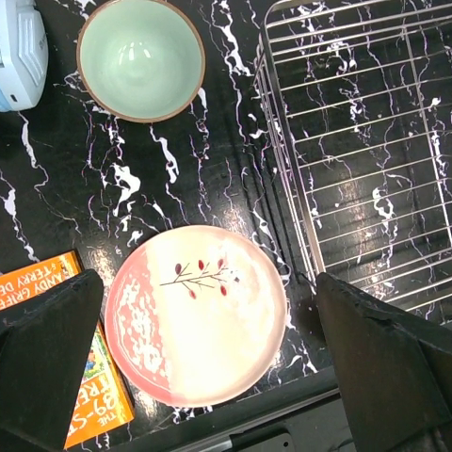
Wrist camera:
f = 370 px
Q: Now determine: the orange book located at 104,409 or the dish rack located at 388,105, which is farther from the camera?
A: the dish rack
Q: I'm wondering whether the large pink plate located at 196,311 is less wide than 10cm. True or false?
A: false
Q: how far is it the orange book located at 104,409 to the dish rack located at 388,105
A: 49.3cm
